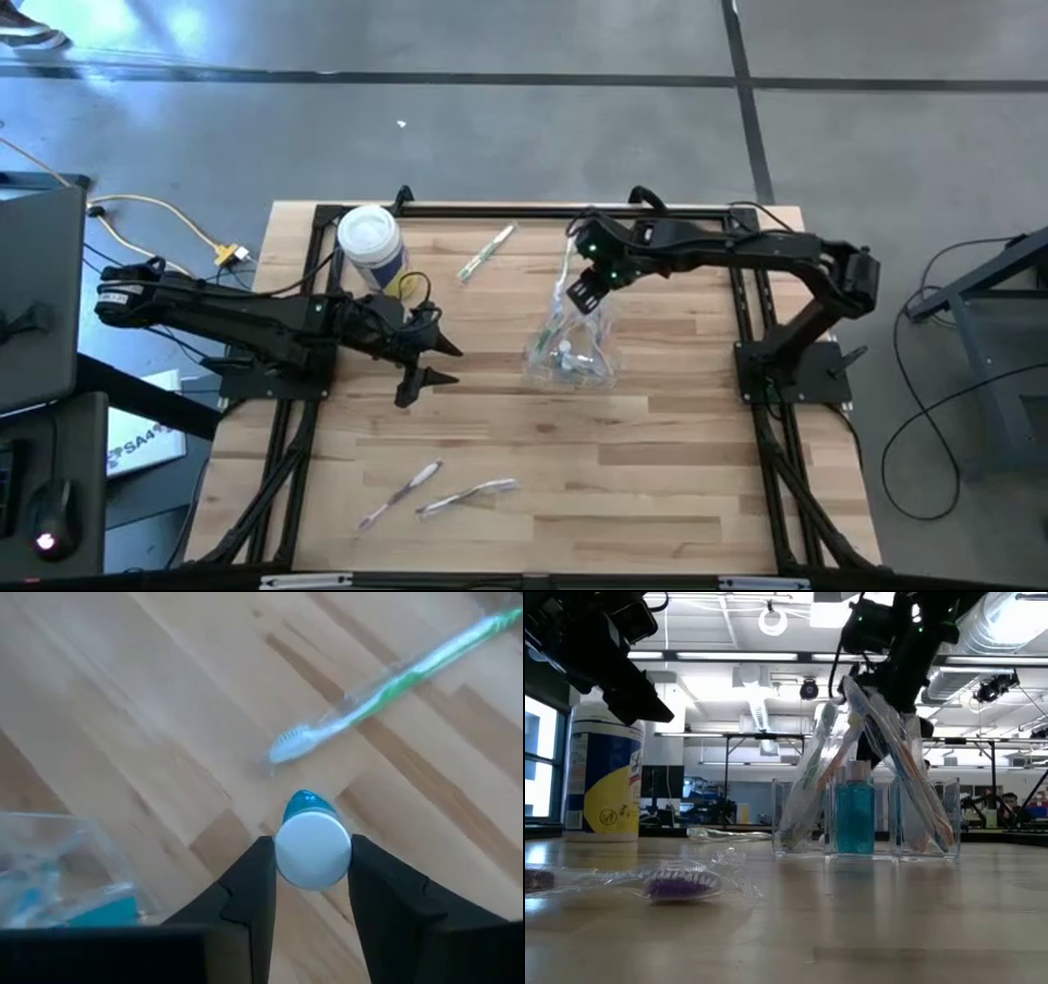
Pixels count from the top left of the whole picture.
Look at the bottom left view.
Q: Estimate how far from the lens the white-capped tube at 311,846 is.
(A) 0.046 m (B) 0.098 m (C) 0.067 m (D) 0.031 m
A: (B) 0.098 m
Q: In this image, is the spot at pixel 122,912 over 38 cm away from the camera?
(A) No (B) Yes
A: (A) No
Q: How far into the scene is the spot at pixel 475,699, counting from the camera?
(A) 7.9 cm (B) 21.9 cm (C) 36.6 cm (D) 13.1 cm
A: (B) 21.9 cm
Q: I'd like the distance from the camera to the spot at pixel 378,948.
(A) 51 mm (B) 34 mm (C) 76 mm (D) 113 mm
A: (C) 76 mm
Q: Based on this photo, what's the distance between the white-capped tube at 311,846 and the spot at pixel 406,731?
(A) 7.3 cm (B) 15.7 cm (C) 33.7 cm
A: (B) 15.7 cm
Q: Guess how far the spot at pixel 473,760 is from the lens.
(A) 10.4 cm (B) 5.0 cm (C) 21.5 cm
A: (C) 21.5 cm
